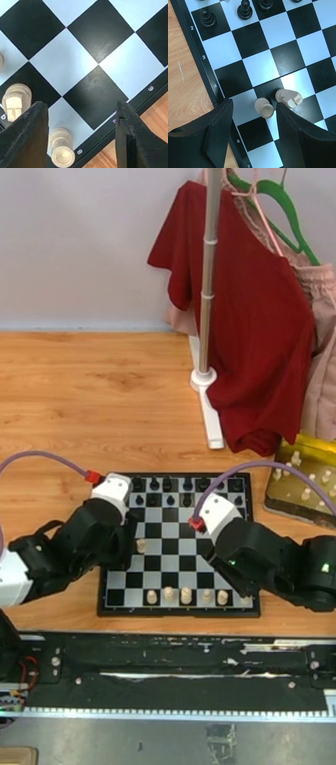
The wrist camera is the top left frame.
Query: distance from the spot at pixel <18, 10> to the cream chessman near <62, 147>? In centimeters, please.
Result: 8.6 centimeters
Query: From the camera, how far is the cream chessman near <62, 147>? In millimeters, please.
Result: 212 millimeters
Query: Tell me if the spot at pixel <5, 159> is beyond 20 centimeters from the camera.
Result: no
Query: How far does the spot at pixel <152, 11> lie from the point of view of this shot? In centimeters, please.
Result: 23.2 centimeters
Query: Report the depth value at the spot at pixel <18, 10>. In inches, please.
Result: 8.8 inches
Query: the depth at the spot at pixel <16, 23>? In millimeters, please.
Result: 225 millimeters
